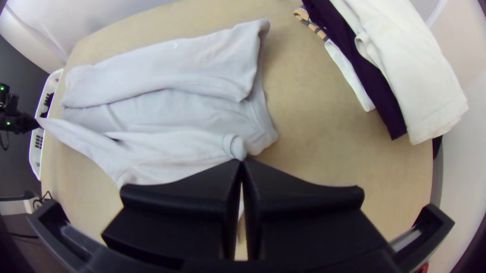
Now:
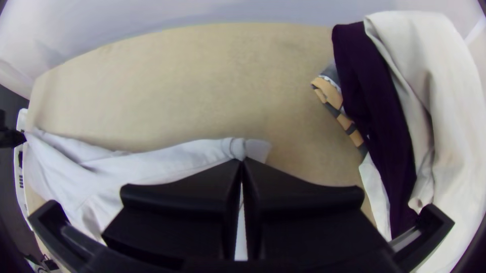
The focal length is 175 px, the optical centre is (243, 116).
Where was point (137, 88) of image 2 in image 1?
[195, 19]
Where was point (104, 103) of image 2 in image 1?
[168, 29]
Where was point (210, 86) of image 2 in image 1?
[240, 15]
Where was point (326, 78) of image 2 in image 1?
[300, 8]
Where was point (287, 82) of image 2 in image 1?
[281, 13]
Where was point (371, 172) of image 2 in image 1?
[334, 49]
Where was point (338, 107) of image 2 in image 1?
[307, 19]
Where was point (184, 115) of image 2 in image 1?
[225, 26]
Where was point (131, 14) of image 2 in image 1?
out of view
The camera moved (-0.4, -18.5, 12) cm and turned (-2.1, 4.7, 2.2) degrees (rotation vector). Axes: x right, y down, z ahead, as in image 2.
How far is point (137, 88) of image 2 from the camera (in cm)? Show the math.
Match in image 1: (195, 19)
Lens distortion: too large to triangulate
Depth by eye ≈ 19.3 cm
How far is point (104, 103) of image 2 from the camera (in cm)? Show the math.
Match in image 1: (168, 29)
Lens distortion: too large to triangulate
Depth by eye ≈ 19.3 cm
